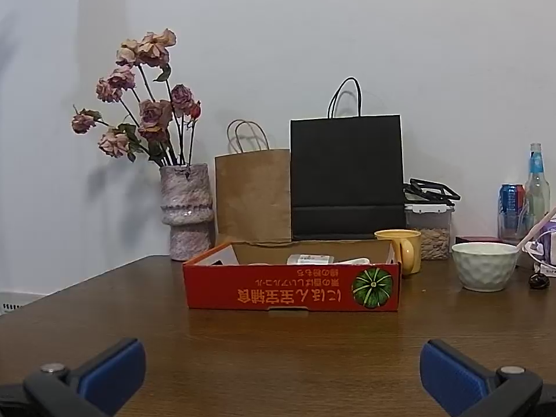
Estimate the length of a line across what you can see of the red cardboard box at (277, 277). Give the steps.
Actual size ≈ 32.7 cm
Edges: (184, 279), (400, 275)
Apparent size = √((400 - 184)² + (279 - 275)²) = 216 px
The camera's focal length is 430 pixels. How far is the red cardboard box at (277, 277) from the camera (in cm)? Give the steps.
Distance = focal length · actual size / apparent size = 430 · 32.7 / 216 = 65.1 cm
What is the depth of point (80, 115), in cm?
101.7
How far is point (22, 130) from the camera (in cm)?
128.2
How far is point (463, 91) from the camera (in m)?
0.963
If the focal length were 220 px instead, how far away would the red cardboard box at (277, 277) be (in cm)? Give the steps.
Distance = focal length · actual size / apparent size = 220 · 32.7 / 216 = 33.3 cm
